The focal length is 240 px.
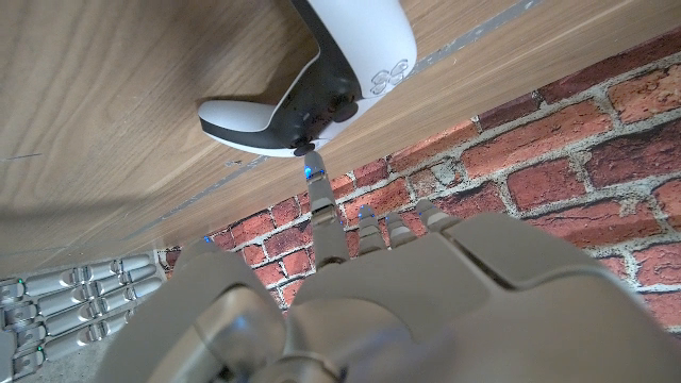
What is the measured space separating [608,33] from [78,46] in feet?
1.667

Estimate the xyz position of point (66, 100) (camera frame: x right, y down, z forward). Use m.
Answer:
(-0.172, -0.057, 0.152)

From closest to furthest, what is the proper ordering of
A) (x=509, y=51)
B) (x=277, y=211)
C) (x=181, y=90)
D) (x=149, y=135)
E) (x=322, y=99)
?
(x=322, y=99) < (x=181, y=90) < (x=149, y=135) < (x=509, y=51) < (x=277, y=211)

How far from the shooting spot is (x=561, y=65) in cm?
33.9

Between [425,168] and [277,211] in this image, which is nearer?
[425,168]

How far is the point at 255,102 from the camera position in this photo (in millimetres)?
211

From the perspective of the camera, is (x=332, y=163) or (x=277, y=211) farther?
(x=277, y=211)

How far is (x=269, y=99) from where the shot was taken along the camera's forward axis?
0.698 feet

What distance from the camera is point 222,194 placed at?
43.3 cm

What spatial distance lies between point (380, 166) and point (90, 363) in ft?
2.737

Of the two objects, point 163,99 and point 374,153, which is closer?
point 163,99

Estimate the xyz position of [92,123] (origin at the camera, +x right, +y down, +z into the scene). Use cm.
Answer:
(-18.1, -5.1, 17.7)

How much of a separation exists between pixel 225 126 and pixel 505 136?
0.444m

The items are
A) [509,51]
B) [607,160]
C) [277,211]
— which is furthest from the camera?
[277,211]

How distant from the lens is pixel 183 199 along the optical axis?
397 millimetres

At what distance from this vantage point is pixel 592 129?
34.9 cm

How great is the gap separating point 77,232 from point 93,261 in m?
0.356

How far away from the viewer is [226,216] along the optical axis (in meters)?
0.618

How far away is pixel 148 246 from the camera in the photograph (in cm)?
68.9

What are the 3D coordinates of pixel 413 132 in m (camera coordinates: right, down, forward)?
(0.141, -0.109, 0.427)

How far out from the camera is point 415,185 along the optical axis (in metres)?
0.485

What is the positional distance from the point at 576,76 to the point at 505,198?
0.211m

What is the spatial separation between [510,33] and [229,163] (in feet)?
1.108
